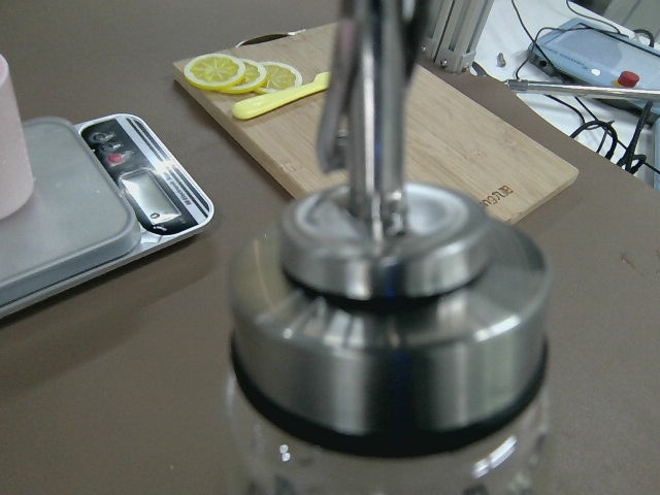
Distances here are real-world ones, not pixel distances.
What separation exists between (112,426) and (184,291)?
9.3 cm

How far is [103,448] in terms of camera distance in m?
0.249

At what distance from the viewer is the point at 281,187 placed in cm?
39.7

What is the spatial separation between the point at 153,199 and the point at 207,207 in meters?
0.039

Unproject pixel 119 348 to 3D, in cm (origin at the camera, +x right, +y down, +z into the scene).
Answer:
(-12.7, 6.1, 28.6)

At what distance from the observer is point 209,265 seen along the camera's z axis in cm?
33.5

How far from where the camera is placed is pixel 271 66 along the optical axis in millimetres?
475

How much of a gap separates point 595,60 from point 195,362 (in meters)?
0.853

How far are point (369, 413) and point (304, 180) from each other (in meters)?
0.226

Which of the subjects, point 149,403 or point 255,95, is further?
point 255,95

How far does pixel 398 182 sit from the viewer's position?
0.574 ft

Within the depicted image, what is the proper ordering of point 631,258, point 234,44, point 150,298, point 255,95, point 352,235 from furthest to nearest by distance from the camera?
point 234,44
point 255,95
point 631,258
point 150,298
point 352,235

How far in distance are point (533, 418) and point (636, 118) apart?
0.678 m

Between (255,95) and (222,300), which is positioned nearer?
(222,300)

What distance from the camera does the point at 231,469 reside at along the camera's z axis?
0.251 meters

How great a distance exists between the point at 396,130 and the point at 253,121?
0.946 feet

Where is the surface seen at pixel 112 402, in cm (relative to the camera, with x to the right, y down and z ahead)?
(-12.1, 8.7, 26.5)

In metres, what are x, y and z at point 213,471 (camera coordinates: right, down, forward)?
(-0.061, 0.118, 0.249)

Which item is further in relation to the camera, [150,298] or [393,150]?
[150,298]

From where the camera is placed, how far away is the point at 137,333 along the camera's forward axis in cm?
29.4

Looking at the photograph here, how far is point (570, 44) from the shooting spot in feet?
2.789

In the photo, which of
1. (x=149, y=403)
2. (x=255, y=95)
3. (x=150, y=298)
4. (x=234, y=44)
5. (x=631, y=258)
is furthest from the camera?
(x=234, y=44)

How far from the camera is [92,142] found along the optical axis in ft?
1.211
